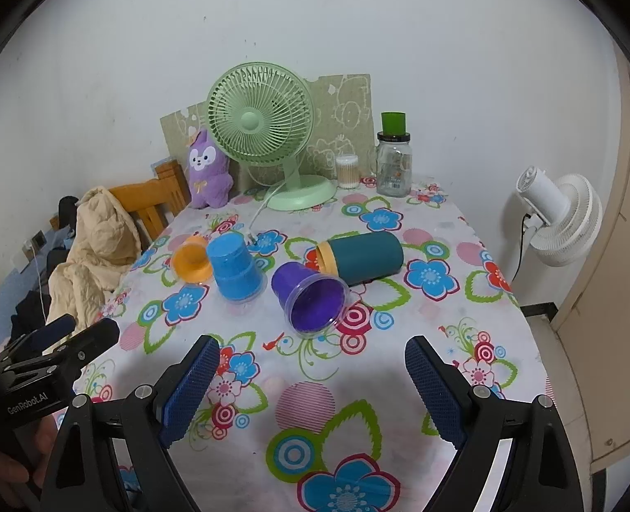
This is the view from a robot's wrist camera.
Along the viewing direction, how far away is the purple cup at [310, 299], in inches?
12.5 in
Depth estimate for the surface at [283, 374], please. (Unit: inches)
9.7 in
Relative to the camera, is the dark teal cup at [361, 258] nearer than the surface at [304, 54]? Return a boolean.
true
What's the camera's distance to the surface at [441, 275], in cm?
33.0 cm
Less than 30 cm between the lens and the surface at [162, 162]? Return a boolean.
false
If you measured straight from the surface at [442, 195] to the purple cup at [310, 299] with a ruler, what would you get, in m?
0.418 m
